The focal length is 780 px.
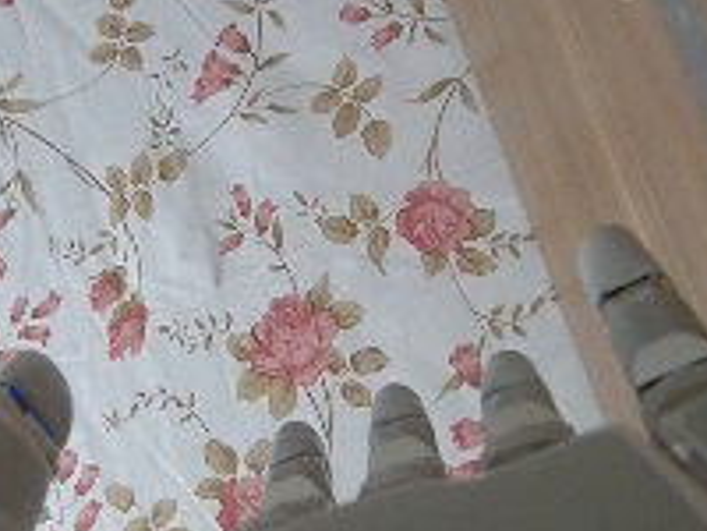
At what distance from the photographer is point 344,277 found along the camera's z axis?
51.4 centimetres

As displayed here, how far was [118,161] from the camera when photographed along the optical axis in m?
0.535

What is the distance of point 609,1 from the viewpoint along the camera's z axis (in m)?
0.325

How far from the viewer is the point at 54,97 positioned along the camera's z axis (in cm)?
54.6

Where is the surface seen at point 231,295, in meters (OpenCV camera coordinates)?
(-0.084, 0.019, 0.514)

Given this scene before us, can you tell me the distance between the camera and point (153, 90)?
54.3 cm

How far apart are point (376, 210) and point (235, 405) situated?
5.84 inches

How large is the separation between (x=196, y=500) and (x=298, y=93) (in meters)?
0.258

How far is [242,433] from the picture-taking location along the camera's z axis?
1.634 feet

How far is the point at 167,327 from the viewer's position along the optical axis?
51.2 centimetres

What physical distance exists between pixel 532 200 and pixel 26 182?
0.342 meters

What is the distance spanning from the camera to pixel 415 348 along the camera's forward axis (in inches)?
19.91

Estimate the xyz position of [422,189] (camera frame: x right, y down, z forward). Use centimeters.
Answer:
(3.9, -4.4, 52.3)

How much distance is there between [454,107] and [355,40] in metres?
0.079

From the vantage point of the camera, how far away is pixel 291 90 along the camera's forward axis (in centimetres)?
53.8

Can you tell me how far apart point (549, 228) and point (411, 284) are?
0.087 m

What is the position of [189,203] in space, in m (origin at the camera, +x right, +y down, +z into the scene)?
(-0.115, -0.039, 0.527)

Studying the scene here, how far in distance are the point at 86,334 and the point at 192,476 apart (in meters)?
0.115
